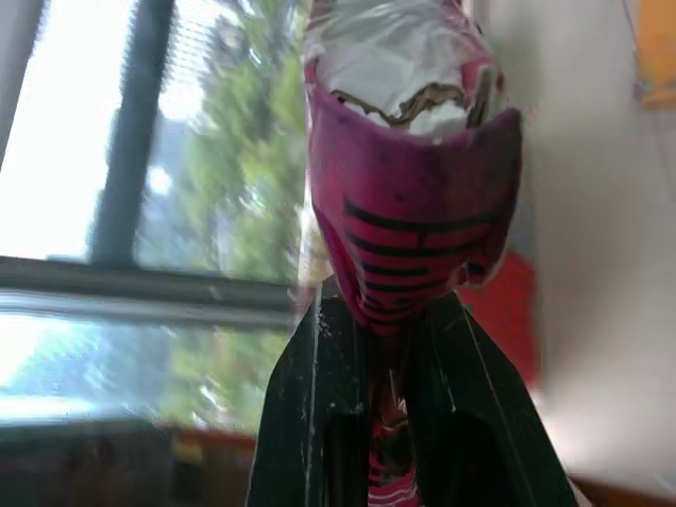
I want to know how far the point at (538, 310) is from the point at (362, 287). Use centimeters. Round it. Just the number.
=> 37
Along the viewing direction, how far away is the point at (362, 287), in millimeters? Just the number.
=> 63
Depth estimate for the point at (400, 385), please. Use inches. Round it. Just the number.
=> 3
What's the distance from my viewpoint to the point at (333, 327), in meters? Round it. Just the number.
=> 0.07
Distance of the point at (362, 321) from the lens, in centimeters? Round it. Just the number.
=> 7
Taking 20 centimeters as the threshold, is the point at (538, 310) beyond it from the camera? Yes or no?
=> Yes.
